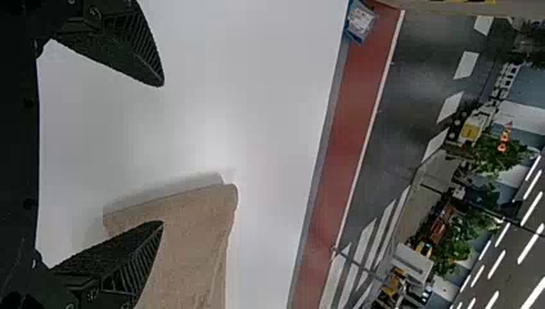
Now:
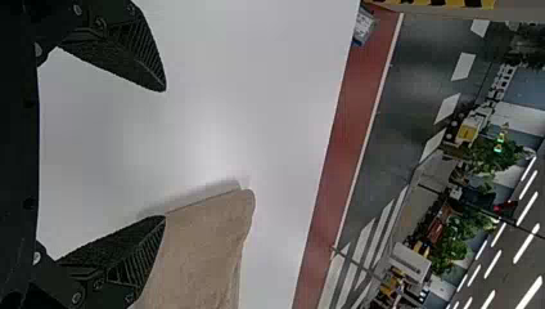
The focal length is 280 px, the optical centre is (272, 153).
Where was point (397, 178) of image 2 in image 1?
[399, 178]
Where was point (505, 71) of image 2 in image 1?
[509, 70]
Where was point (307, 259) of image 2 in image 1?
[308, 259]
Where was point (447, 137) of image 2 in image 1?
[450, 136]
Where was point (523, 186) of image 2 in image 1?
[528, 185]
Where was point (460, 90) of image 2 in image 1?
[463, 89]
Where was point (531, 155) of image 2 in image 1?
[535, 154]
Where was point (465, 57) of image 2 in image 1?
[469, 55]
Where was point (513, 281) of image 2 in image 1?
[517, 281]
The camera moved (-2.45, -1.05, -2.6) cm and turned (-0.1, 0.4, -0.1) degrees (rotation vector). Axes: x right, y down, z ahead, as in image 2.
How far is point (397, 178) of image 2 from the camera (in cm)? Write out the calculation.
Match in image 1: (399, 178)
Lens distortion: small
Corrected for the turn = (399, 178) rotated by (0.1, -0.4, 0.1) degrees = (397, 178)
Parallax in x = 397 − 397 = 0 px, too small to triangulate
Depth by eye ≈ 509.9 cm
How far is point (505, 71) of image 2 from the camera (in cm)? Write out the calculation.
Match in image 1: (509, 70)
Lens distortion: small
Corrected for the turn = (509, 70) rotated by (0.1, -0.4, 0.1) degrees = (506, 70)
Parallax in x = 506 − 505 = 1 px, too small to triangulate
Depth by eye ≈ 1119.0 cm
